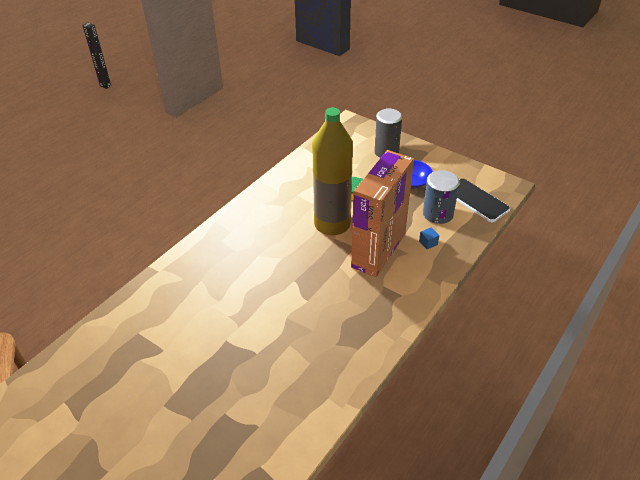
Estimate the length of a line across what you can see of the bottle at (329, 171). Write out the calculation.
True size ≈ 8.2 cm
Opposite edges: (313, 171), (351, 171)
Size in the image = 351 - 313 = 38 px
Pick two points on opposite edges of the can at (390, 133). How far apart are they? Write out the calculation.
True size ≈ 6.2 cm
Opposite edges: (376, 132), (400, 134)
Size in the image = sqrt((400 - 376)^2 + (134 - 132)^2) = 24 px
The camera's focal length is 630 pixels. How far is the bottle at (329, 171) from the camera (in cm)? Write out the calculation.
Distance = focal length * true size / size in the image = 630 * 8.2 / 38 = 135.9 cm
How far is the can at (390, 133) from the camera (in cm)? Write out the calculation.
Distance = focal length * true size / size in the image = 630 * 6.2 / 24 = 162.8 cm
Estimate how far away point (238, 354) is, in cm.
124.8
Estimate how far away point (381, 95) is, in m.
3.60
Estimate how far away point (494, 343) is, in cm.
236.5
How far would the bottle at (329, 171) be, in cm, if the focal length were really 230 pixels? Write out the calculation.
Distance = focal length * true size / size in the image = 230 * 8.2 / 38 = 49.6 cm
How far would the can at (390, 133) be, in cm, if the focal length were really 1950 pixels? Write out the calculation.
Distance = focal length * true size / size in the image = 1950 * 6.2 / 24 = 503.8 cm
